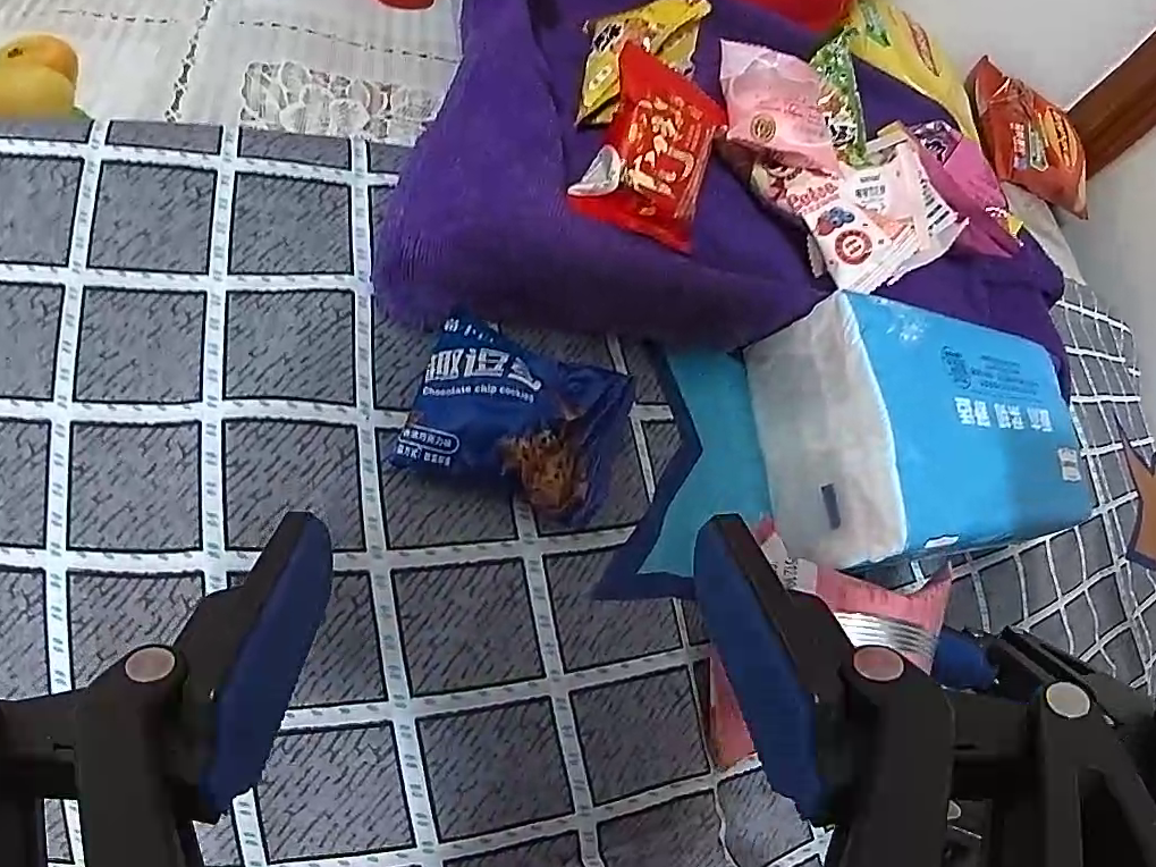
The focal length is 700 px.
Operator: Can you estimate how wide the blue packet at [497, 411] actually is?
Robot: 39 mm
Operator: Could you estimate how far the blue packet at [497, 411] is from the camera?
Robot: 185 mm
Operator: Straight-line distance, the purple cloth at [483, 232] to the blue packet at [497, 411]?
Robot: 49 mm
